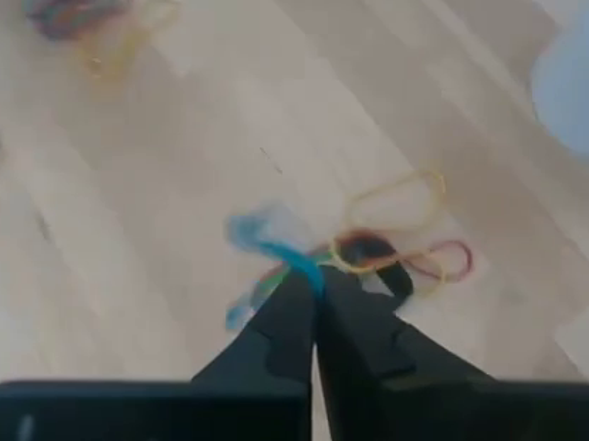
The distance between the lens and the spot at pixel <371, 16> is 34 centimeters.
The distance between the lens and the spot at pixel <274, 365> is 6 centimeters.
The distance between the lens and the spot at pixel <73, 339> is 30 centimeters.
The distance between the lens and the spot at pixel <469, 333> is 29 centimeters.
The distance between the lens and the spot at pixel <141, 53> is 35 centimeters.
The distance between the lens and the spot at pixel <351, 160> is 32 centimeters.
